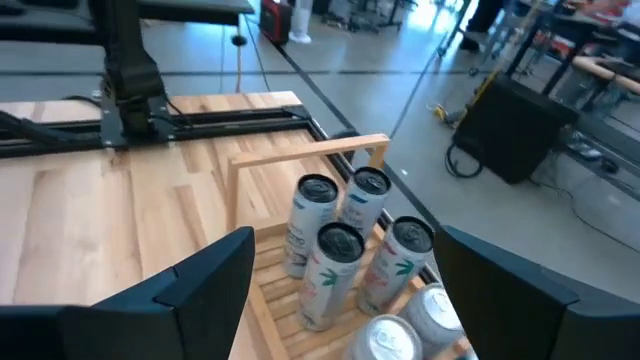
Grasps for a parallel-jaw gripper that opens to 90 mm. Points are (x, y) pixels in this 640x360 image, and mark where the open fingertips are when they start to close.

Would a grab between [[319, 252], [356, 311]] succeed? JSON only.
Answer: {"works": false, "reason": "finger_hits_object"}

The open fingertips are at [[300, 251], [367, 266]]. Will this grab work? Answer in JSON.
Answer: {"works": true}

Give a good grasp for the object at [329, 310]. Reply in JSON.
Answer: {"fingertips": [[302, 246], [365, 273]]}

